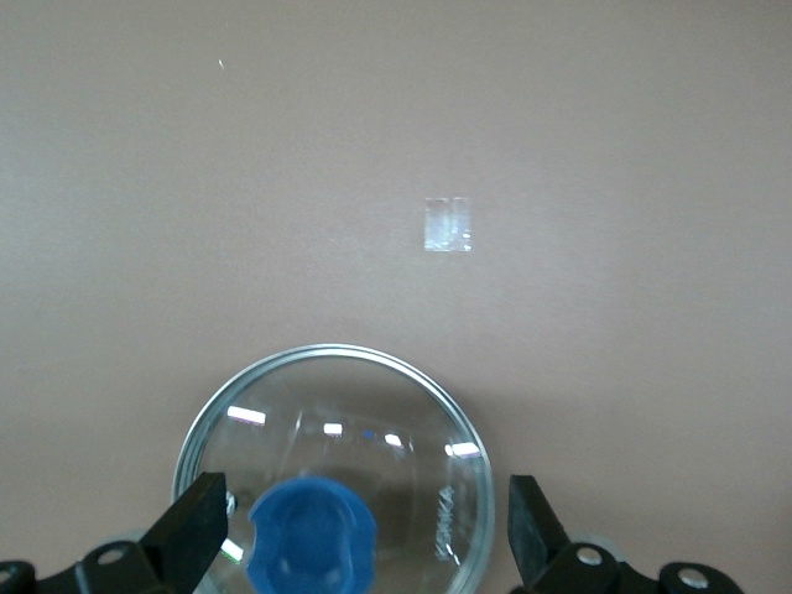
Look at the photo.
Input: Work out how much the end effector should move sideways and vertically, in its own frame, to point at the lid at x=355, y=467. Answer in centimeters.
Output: It's 1.4 centimeters left and 3.5 centimeters down.
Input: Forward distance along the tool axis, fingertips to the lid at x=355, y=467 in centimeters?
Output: 9.3 centimeters or so.
